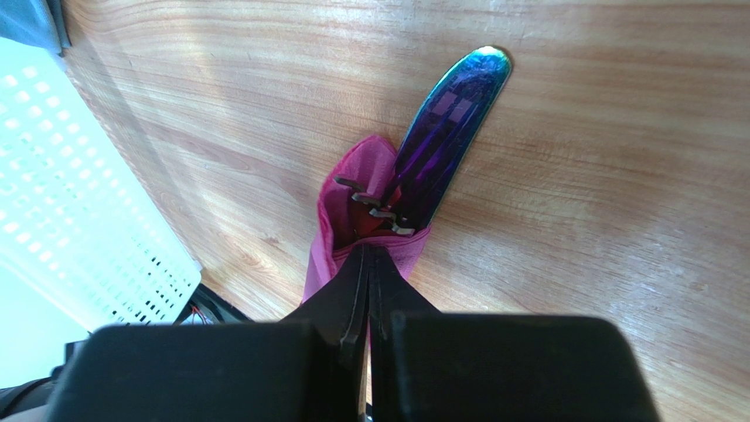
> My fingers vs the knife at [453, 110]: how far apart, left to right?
Close to 0.021 m right.
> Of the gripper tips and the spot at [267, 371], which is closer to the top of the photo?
The gripper tips are nearer the top of the photo than the spot at [267, 371].
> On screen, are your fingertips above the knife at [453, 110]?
No.
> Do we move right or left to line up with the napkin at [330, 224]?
That's left.
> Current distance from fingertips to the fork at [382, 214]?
Close to 0.025 m.
